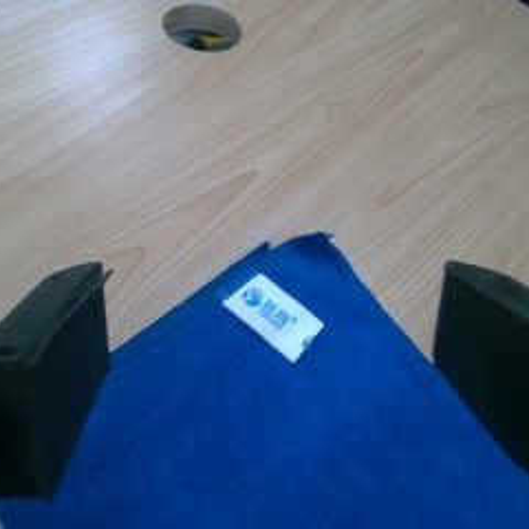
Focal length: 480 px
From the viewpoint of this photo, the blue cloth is 17 centimeters away.
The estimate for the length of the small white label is 4 centimeters.
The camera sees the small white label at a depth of 19 centimeters.
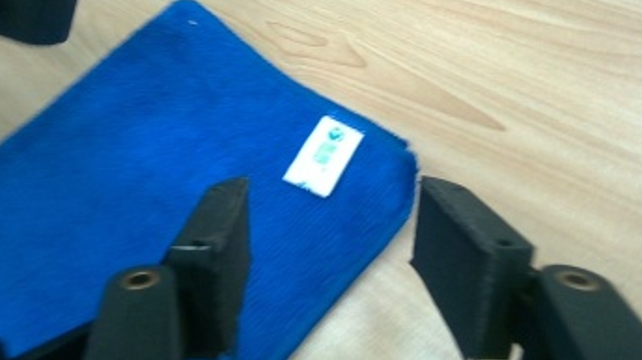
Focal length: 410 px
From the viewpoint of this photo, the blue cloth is 19 centimeters away.
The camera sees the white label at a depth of 18 centimeters.
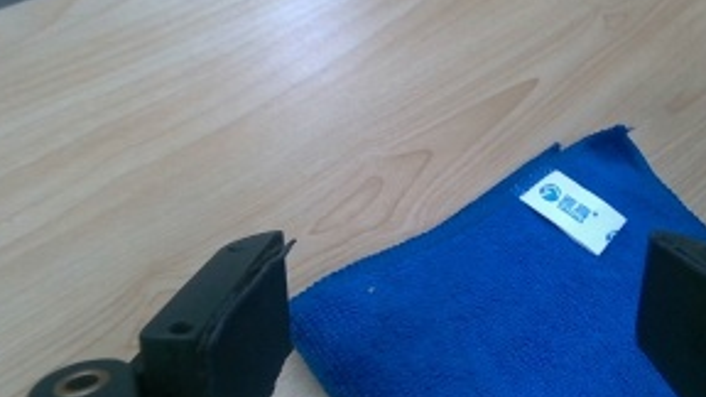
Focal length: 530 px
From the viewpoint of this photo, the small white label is 20 centimeters away.
